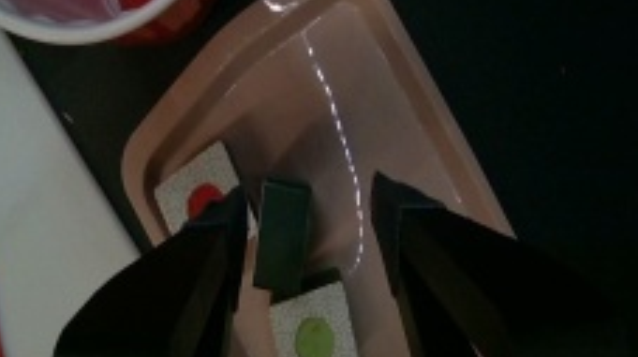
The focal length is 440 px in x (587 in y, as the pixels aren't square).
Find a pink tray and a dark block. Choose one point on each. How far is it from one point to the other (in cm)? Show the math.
Pink tray: pixel (352, 46), depth ≈ 22.0 cm
Dark block: pixel (288, 231), depth ≈ 19.4 cm
Offset across the image ≈ 7.3 cm
Depth offset = 22.0 - 19.4 = 2.6 cm
Distance = sqrt(offset across the image^2 + depth offset^2) = sqrt(7.3^2 + 2.6^2) = 7.7 cm
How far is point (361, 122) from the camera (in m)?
0.220
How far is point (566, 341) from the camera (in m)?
0.071
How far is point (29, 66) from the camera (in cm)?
21.6
